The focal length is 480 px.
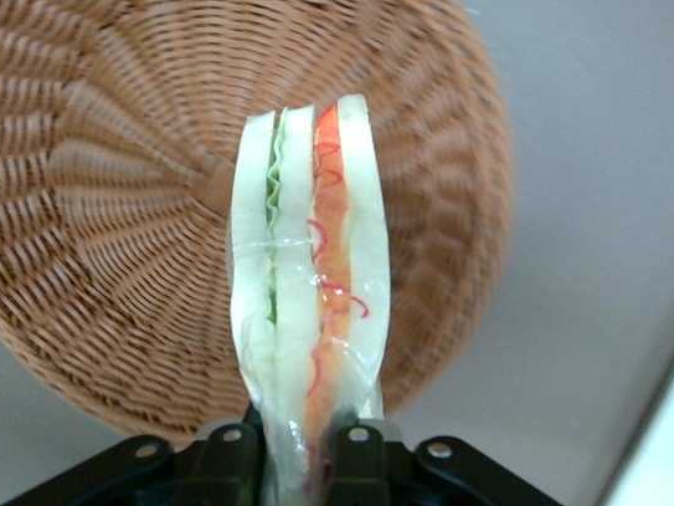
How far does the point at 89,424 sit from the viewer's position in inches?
13.65

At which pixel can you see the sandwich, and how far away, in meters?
[308,311], 0.134 meters

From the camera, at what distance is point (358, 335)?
13.3 centimetres

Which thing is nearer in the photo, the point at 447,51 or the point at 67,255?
the point at 447,51

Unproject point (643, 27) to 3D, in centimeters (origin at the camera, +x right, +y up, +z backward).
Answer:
(16.6, 12.1, -25.3)

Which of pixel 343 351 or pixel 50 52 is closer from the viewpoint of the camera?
pixel 343 351

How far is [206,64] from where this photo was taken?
263 millimetres

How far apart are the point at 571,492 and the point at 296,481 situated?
29.5cm

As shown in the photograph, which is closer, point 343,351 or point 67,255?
point 343,351

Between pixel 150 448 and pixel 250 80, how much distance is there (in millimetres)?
205

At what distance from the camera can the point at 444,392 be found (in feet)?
1.048

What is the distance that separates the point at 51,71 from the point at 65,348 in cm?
15.5

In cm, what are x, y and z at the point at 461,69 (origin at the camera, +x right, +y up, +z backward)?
(5.5, 8.1, -21.0)

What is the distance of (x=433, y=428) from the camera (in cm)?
32.7

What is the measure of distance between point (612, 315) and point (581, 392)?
56 millimetres

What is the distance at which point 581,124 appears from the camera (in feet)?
0.880

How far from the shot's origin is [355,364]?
0.131 meters

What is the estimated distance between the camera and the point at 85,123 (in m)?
0.276
